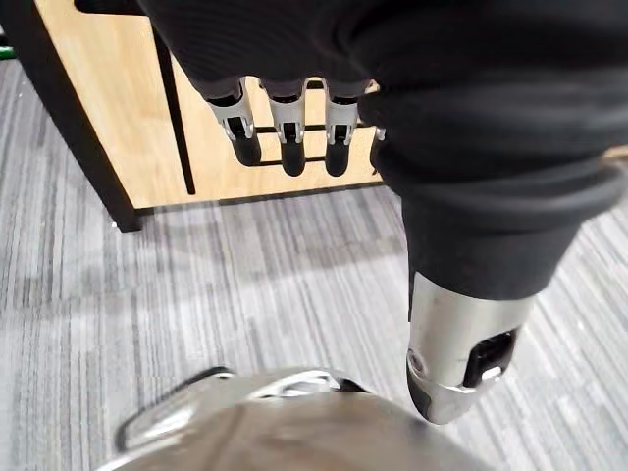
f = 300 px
lens-to-spot at (25,257) distance (cm): 59.2
the spot at (38,71) camera depth (cm): 35.1
distance camera to the spot at (198,361) (cm): 56.6
the spot at (223,289) distance from viewpoint (cm): 63.4
the spot at (198,361)–the spot at (214,73) distance (cm): 58.8
